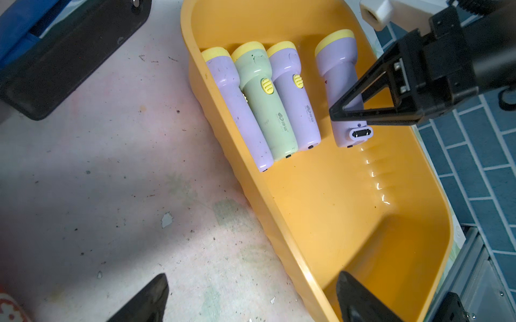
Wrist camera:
Checking alignment with the lilac flashlight seen at (339, 75): does the arm go left or right? Answer: It's right for the lilac flashlight seen at (339, 75).
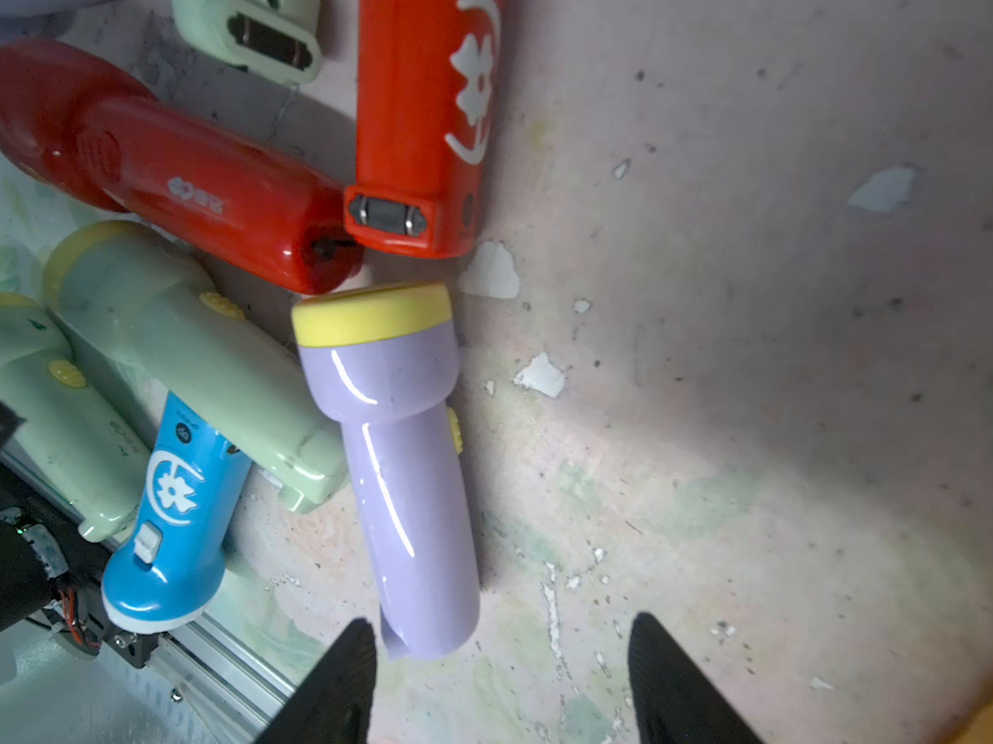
Checking alignment with the lilac flashlight seen at (398, 458): does the arm go left or right? Answer: It's left for the lilac flashlight seen at (398, 458).
